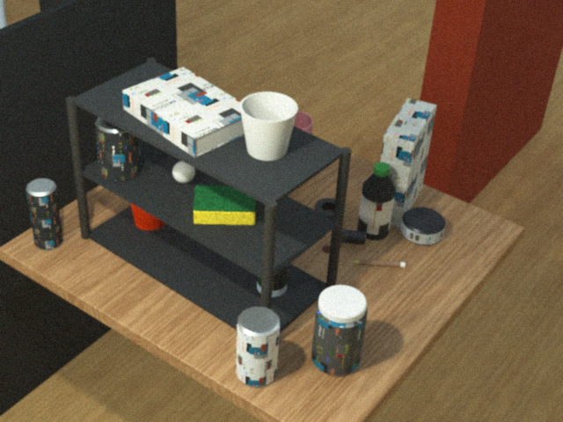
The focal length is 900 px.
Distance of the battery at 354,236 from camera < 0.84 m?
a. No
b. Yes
a
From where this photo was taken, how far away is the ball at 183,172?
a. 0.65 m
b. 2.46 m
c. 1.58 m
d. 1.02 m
c
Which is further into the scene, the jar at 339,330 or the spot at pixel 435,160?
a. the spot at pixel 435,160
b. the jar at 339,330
a
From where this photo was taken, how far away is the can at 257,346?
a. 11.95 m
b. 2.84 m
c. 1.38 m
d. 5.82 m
c
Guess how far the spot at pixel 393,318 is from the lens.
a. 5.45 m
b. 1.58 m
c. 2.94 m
b
